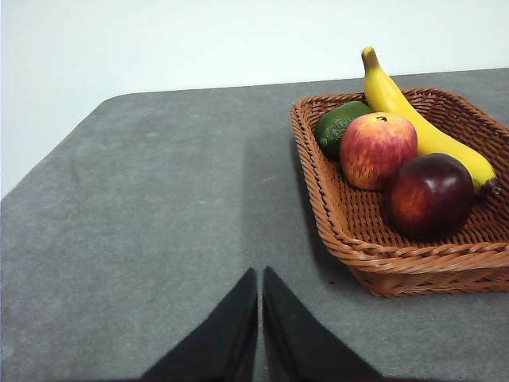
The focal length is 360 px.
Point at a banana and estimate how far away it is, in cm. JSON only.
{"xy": [384, 95], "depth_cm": 39.4}
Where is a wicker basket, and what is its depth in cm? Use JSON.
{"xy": [393, 266], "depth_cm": 20.5}
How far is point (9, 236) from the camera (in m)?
0.340
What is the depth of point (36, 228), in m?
0.348
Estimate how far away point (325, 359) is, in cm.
7.1
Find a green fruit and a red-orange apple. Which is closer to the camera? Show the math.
Green fruit: at (332, 123), depth: about 38.6 cm
Red-orange apple: at (378, 141), depth: about 31.6 cm
Compare the depths: 31.6 < 38.6
Closer: red-orange apple
